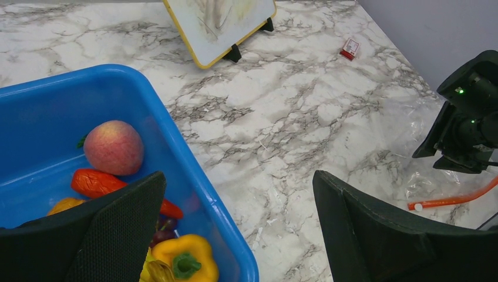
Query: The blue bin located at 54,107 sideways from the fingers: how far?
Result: It comes to 8.5 inches to the left.
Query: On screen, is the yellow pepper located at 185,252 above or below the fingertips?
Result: In the picture, the yellow pepper located at 185,252 is below the fingertips.
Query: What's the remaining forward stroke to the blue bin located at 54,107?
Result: 5.3 inches forward.
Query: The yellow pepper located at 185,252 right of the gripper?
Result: no
